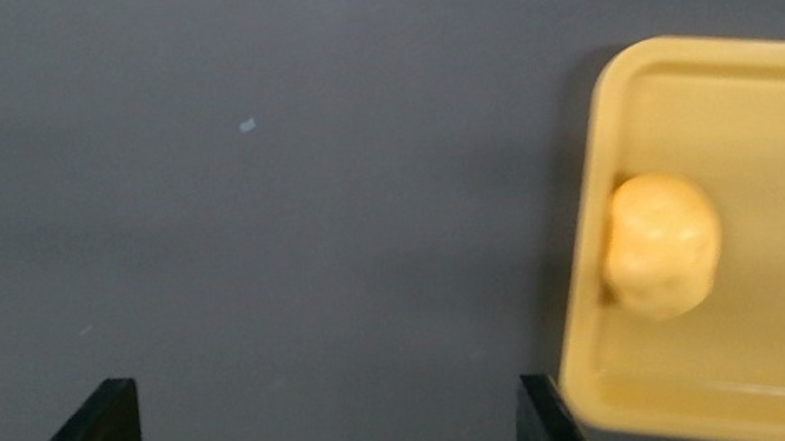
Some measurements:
The yellow potato sits 28 centimetres from the gripper's fingertips.
